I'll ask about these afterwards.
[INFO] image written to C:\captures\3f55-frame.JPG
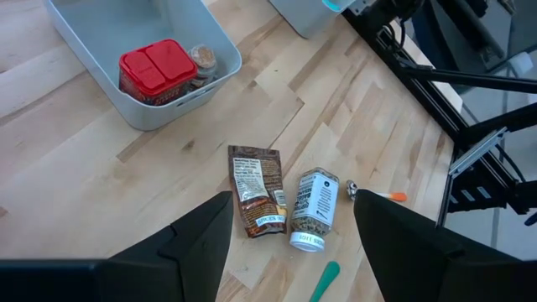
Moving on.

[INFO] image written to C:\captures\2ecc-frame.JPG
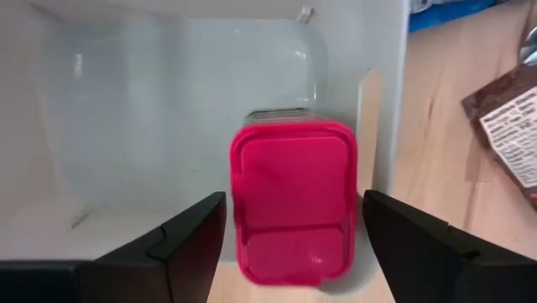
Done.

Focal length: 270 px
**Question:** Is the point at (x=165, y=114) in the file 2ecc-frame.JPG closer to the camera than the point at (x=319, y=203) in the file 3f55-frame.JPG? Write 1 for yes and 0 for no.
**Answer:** 1

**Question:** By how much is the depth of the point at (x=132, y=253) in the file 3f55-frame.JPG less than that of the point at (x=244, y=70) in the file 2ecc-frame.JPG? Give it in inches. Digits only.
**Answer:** 4.3

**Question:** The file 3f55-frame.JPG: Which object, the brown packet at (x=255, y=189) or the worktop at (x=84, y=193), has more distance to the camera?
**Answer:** brown packet

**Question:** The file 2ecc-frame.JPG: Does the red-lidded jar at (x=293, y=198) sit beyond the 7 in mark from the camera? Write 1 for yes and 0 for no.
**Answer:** 0

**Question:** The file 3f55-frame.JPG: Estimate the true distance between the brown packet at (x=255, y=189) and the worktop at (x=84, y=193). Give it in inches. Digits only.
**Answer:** 7.4

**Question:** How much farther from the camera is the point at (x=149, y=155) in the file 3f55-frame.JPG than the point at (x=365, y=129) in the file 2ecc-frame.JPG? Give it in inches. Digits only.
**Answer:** 5.1

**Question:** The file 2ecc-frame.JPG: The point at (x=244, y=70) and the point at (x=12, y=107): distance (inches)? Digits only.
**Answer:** 5.8

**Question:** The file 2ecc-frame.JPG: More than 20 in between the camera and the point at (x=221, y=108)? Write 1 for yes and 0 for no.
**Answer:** 0

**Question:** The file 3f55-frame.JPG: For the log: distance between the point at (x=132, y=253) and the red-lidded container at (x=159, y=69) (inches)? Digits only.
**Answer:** 9.4

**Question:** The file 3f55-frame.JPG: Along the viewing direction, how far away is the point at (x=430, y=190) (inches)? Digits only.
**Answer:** 22.2

